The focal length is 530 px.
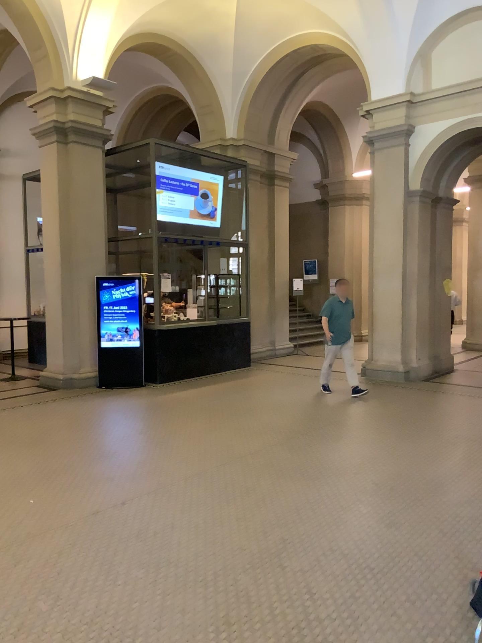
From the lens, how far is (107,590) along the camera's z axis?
9.35 feet

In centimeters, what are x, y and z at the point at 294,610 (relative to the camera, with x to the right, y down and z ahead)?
(27, 148, 268)

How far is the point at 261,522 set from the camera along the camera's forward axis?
3631 millimetres

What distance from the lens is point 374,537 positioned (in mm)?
3416

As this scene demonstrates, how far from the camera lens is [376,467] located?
4688 mm

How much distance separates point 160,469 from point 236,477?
0.68 m

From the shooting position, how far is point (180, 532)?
349 centimetres

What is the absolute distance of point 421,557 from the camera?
316 cm

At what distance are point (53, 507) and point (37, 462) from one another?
1.07 meters

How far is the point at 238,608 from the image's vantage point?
2693 millimetres

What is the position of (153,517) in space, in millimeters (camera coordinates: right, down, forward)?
(-604, 1412, 3717)

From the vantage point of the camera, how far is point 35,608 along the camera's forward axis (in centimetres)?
271

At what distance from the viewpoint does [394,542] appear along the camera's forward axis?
132 inches

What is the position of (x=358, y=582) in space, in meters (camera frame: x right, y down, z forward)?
(0.65, 1.46, 2.91)
